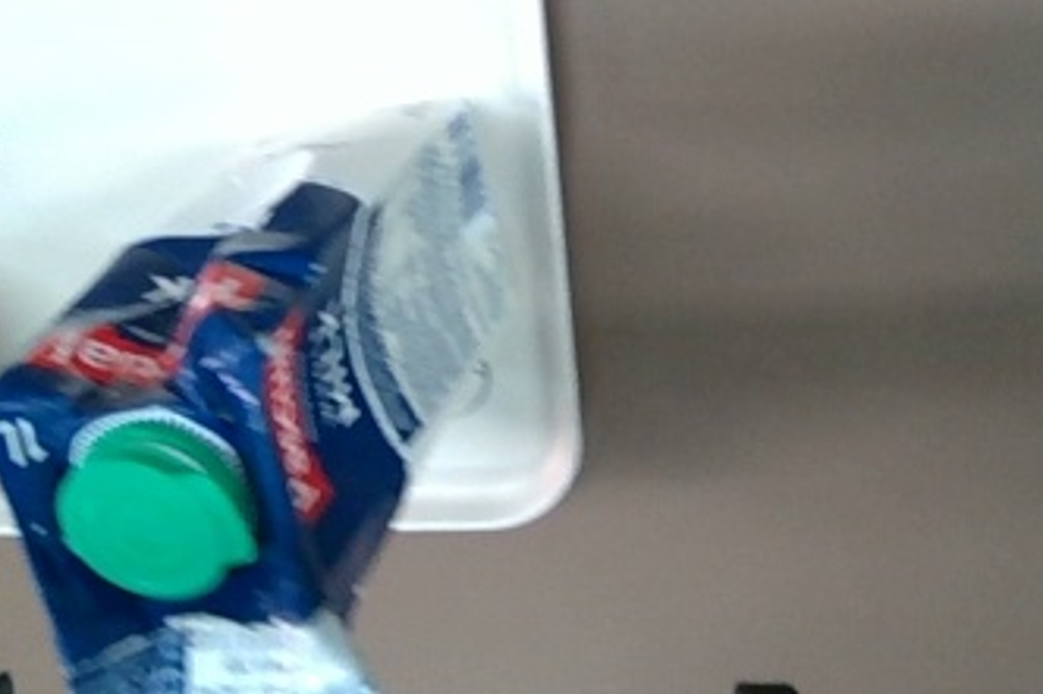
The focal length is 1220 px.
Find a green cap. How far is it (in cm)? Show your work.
Pixel: (155, 500)
Opposite edges: (64, 541), (243, 481)
Size in the image = √((243 − 64)² + (541 − 481)²) = 189 px
Real size ≈ 3.3 cm
Depth = focal length × real size / size in the image = 1220 × 3.3 / 189 = 21.3 cm
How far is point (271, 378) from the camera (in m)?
0.206
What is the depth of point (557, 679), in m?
0.445
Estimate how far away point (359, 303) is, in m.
0.258
